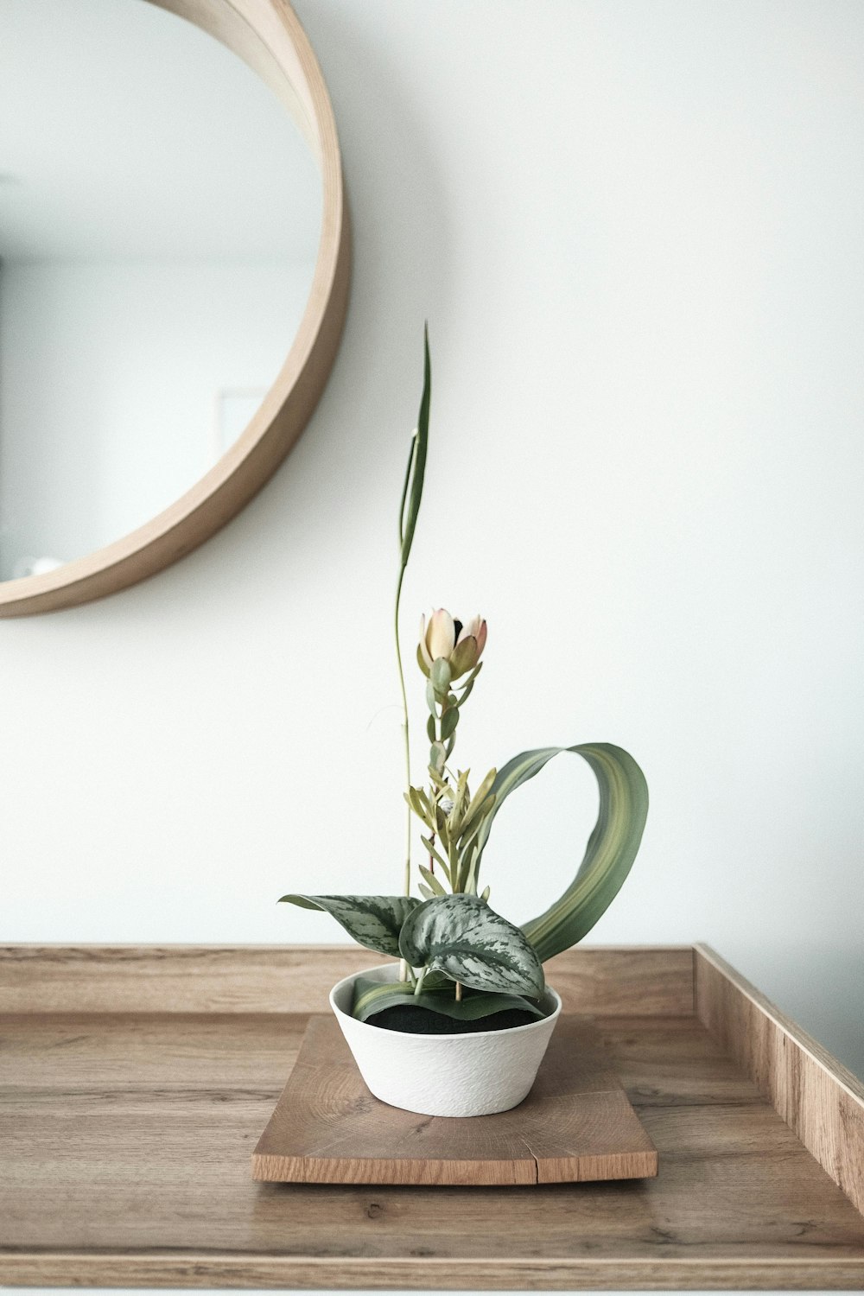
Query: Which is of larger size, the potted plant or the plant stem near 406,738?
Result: The potted plant
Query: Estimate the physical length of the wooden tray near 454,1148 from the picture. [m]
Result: 0.228 metres
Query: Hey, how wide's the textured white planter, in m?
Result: 0.120 metres
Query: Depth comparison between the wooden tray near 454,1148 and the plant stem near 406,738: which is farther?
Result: The plant stem
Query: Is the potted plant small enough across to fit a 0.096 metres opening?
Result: No
